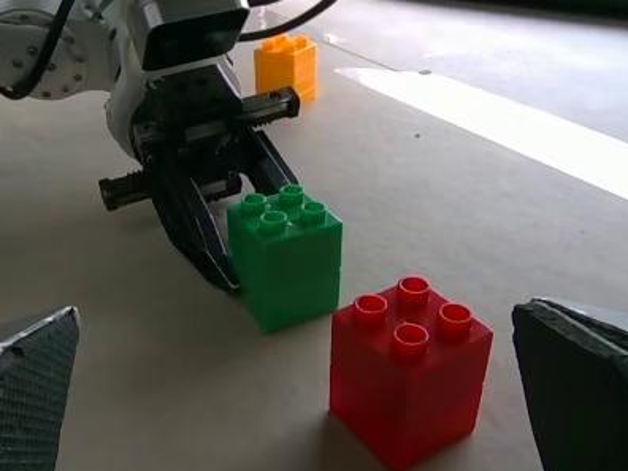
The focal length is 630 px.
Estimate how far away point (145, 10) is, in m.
0.234
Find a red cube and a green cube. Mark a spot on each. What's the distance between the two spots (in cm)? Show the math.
Red cube: pixel (409, 349), depth ≈ 15.1 cm
Green cube: pixel (283, 237), depth ≈ 20.8 cm
Offset across the image ≈ 4.0 cm
Depth offset = 20.8 − 15.1 = 5.7 cm
Total distance = √(offset across the image² + depth offset²) = √(4.0² + 5.7²) = 7.0 cm
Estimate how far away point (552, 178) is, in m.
0.306
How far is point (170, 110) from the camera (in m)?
0.266
